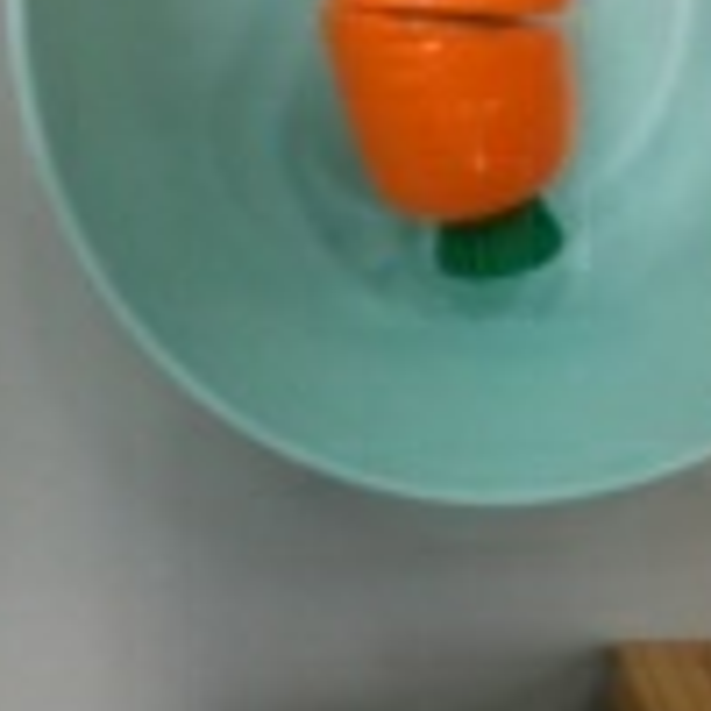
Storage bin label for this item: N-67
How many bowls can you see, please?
There is one bowl in view.
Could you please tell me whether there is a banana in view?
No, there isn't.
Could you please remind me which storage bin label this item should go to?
The item should go to the storage bin labelled N-67.
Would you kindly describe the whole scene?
A pale teal bowl sits on a grey surface, holding an orange toy carrot with a dark green top. The bowl and carrot are partly cut off by the edge of the photo. Something brown that looks like wood shows in the bottom right corner.
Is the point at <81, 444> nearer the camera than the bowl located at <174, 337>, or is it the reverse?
the bowl located at <174, 337>
